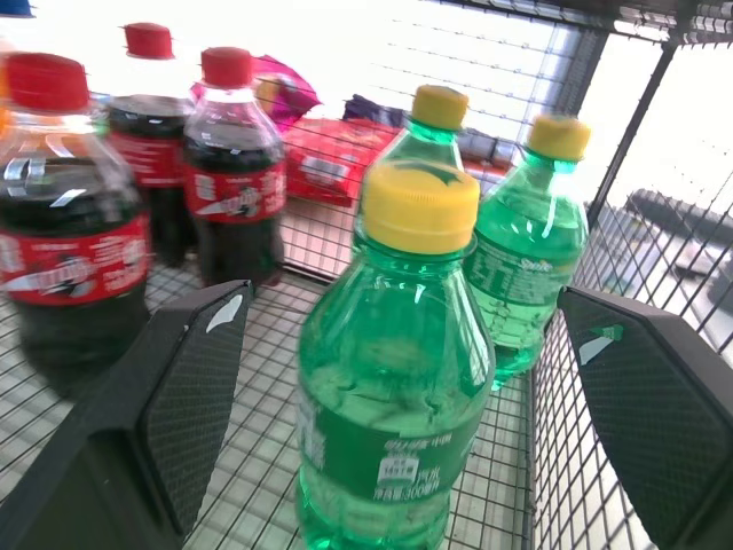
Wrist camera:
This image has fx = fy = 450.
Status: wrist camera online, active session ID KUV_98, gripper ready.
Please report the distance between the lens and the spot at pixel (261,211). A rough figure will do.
0.28 meters
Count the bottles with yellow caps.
Three bottles.
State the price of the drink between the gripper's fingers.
I can't tell its price from the photo.
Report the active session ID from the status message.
The active session ID is KUV_98.
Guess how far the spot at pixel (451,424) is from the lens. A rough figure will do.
0.12 meters
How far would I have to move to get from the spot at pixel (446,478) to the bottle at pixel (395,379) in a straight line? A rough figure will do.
0.04 meters
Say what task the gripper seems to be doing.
Picking up a green bottle.
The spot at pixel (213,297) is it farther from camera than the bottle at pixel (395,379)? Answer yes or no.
no
